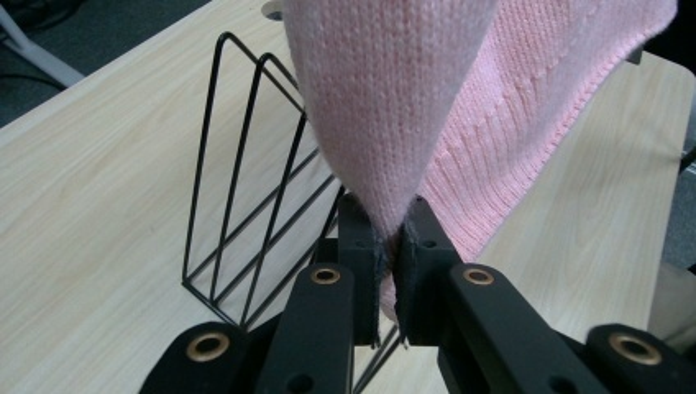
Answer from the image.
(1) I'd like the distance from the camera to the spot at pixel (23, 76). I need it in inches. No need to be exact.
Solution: 53 inches.
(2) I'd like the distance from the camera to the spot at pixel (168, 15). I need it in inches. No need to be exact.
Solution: 62 inches.
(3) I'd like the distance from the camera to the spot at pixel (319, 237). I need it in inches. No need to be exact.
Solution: 13 inches.
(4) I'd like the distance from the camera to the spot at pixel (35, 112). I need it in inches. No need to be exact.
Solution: 15 inches.
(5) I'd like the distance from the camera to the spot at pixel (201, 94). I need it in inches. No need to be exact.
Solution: 16 inches.
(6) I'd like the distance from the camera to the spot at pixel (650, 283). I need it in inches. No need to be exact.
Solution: 13 inches.
